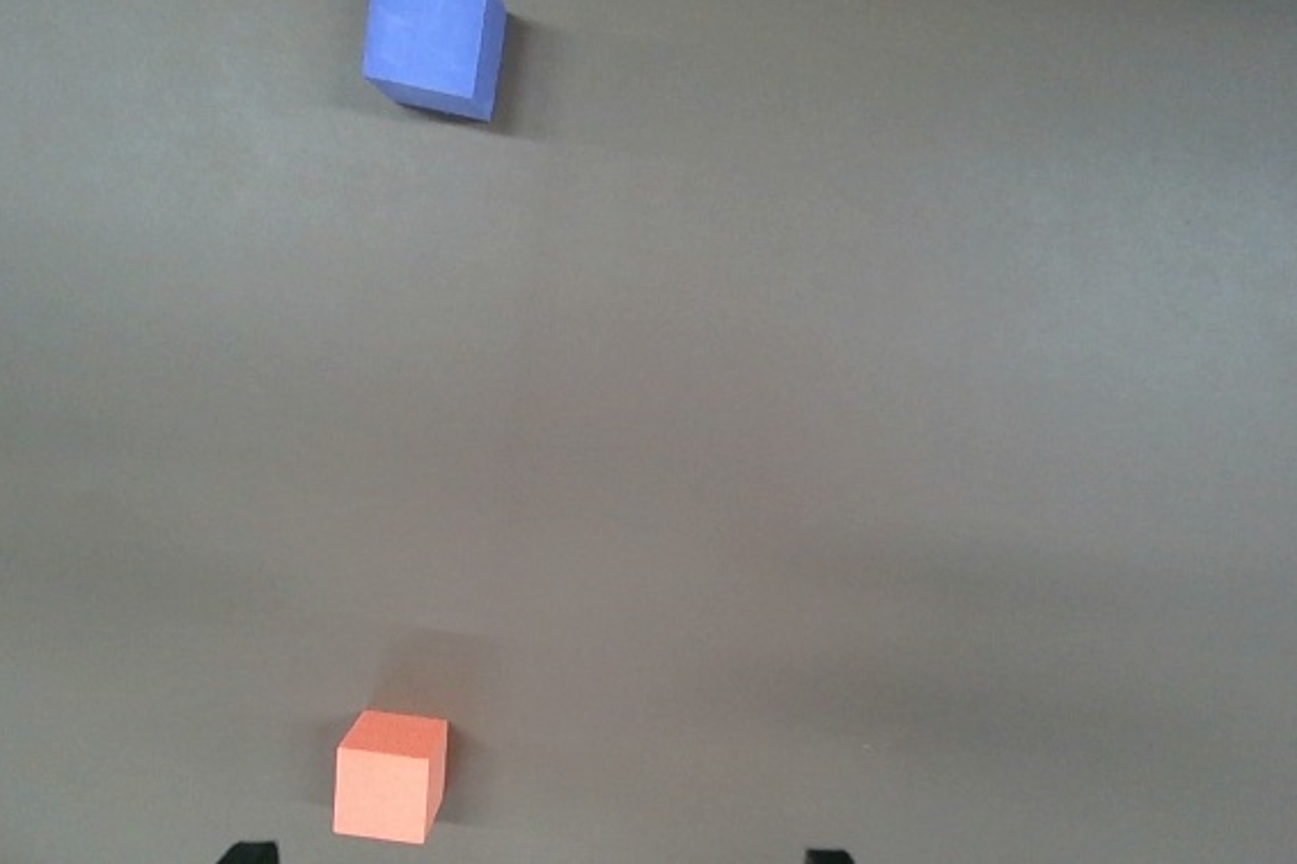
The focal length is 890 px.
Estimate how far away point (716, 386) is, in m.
0.561
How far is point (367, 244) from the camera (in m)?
0.545
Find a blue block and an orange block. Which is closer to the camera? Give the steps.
Blue block: at (431, 51), depth ~ 46.0 cm
Orange block: at (390, 755), depth ~ 57.0 cm
Depths: 46.0 < 57.0
Closer: blue block
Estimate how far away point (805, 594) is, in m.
0.594
